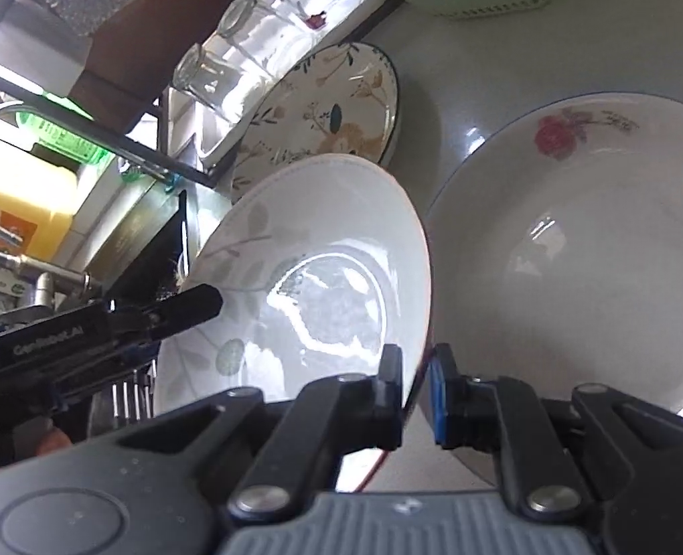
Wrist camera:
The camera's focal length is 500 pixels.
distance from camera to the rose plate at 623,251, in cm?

about 21.9 centimeters

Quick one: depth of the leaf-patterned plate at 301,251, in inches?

about 8.0 inches

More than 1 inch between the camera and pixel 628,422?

yep

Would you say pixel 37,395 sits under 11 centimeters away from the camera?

nope

